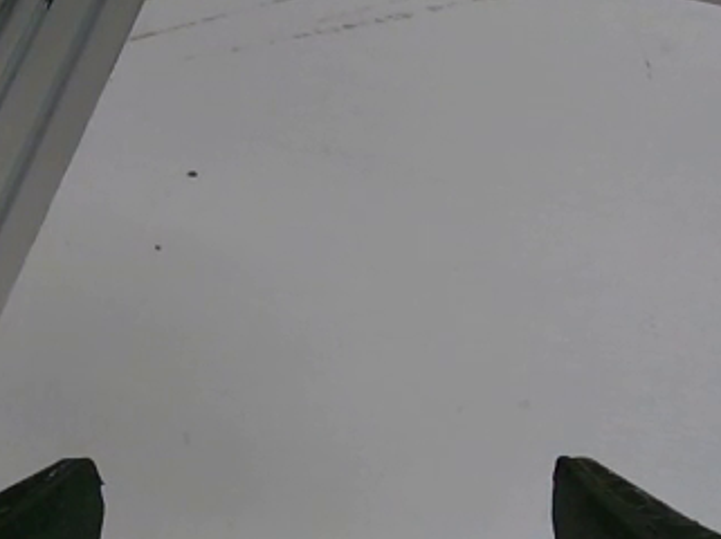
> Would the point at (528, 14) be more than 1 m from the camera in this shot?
no
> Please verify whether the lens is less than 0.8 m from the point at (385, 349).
yes
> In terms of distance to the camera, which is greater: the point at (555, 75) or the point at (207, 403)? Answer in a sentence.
The point at (555, 75) is further.
